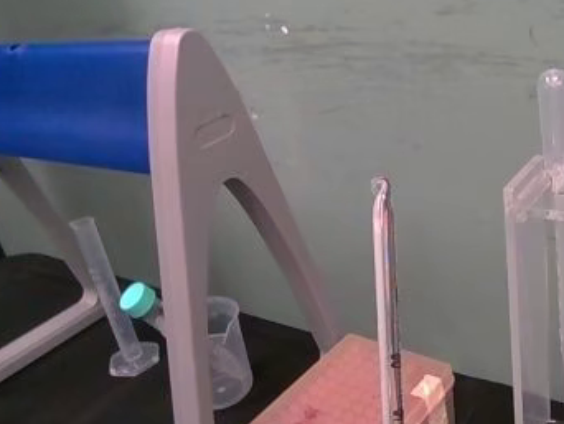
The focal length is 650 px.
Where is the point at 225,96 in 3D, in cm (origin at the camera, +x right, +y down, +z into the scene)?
(-2.9, -6.1, 35.1)

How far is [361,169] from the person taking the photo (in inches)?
30.81

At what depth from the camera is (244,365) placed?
0.490 m

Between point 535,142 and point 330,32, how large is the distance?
0.260m

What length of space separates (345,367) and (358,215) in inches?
16.51

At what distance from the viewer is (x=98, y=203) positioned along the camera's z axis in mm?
1193

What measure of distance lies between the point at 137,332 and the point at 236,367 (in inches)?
6.47

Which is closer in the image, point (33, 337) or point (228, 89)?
point (228, 89)

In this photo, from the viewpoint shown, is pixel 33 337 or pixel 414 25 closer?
pixel 33 337

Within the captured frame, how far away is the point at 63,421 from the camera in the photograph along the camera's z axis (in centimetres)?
51.8

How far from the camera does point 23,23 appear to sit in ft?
3.686

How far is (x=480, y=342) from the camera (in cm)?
77.2

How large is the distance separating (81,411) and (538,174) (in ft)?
1.291

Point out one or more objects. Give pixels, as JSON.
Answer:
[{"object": "thermometer", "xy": [385, 360]}]

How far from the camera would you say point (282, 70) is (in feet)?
2.623

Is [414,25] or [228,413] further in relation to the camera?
[414,25]

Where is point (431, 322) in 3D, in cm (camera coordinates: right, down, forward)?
(19.1, 14.2, 81.5)

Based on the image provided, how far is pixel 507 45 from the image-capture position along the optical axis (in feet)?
1.952
